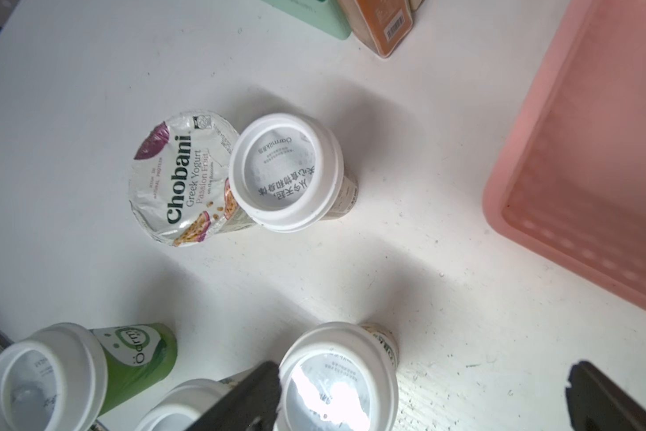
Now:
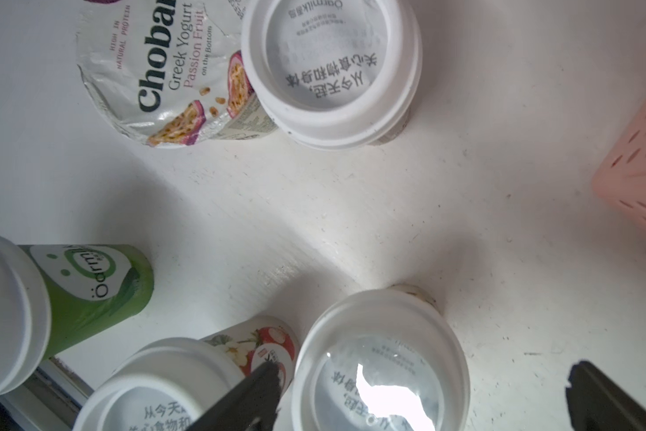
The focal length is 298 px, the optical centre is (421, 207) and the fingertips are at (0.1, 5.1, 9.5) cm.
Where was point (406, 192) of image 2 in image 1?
[361, 250]
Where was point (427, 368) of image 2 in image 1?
[362, 374]
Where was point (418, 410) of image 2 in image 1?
[358, 406]
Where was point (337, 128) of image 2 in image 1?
[290, 217]
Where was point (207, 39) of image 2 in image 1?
[210, 170]
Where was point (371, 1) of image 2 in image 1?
[305, 138]
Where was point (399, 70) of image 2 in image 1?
[325, 176]
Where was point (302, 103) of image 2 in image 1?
[267, 205]
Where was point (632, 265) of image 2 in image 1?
[538, 280]
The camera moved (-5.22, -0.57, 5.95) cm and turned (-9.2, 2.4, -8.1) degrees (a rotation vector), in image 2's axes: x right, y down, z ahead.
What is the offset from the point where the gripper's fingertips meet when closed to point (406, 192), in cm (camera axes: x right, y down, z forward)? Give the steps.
Match in image 1: (361, 250)
Lens distortion: small
Without the rotation = (361, 250) rotated by (9.2, -2.4, 8.1) degrees = (346, 192)
Shift in x = 346 - 406 = -60 px
Pixels from centre = 346 - 421 = -75 px
Depth = (focal length * move right - pixels from centre * move ahead) / shift = (298 * (-5.22) - (-75) * 5.95) / (-60) = (-1555.56 - (-446.25)) / (-60) = -1109.31 / (-60) = 18.5 cm
Right of the camera = (x - centre x) * depth / focal length = (406 - 421) * 18.5 / 298 = -0.9 cm
Down from the camera = (y - centre y) * depth / focal length = (192 - 207) * 18.5 / 298 = -0.9 cm
Offset = (right, down, depth) - fingertips = (-0.9, -0.9, 18.5) - (0.1, 5.1, 9.5) = (-1.0, -6.0, 9.0) cm
Between the fingers? no
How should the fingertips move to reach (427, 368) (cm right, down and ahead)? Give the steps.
Match in image 1: (362, 374)
Lens distortion: small
Without the rotation = (362, 374) rotated by (9.2, -2.4, 8.1) degrees = (335, 307)
Shift in x = 335 - 427 = -92 px
Pixels from centre = 335 - 421 = -86 px
Depth = (focal length * move right - pixels from centre * move ahead) / shift = (298 * (-5.22) - (-86) * 5.95) / (-92) = (-1555.56 - (-511.7)) / (-92) = -1043.86 / (-92) = 11.3 cm
Right of the camera ≈ 0.2 cm
Down from the camera ≈ 5.7 cm
Offset = (right, down, depth) - fingertips = (0.2, 5.7, 11.3) - (0.1, 5.1, 9.5) = (0.1, 0.6, 1.8) cm
Between the fingers? maybe
